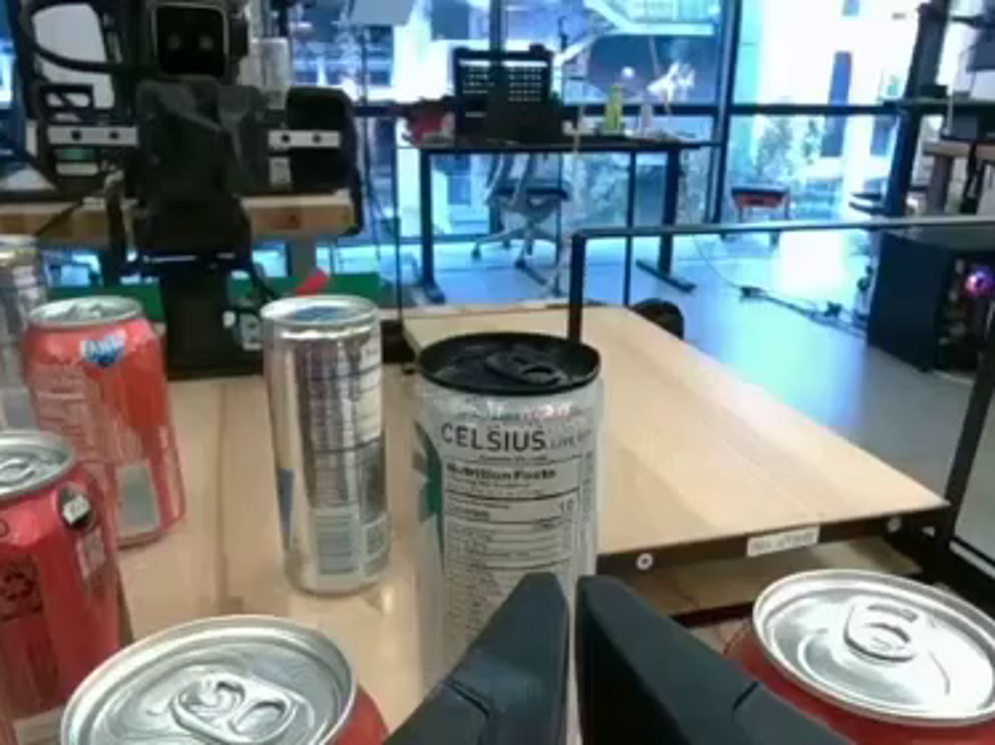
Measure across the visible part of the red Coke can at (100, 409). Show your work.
True size ≈ 12.3 cm
Edge pixels: (84, 300), (121, 545)
Apparent size = √((121 − 84)² + (545 − 300)²) = 248 px
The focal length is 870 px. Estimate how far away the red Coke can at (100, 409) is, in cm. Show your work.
Depth = focal length × true size / apparent size = 870 × 12.3 / 248 = 43.1 cm
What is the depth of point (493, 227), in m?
4.062
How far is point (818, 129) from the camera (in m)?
4.224
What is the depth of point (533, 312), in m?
0.630
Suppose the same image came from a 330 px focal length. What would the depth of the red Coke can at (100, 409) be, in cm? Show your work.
Depth = focal length × true size / apparent size = 330 × 12.3 / 248 = 16.4 cm
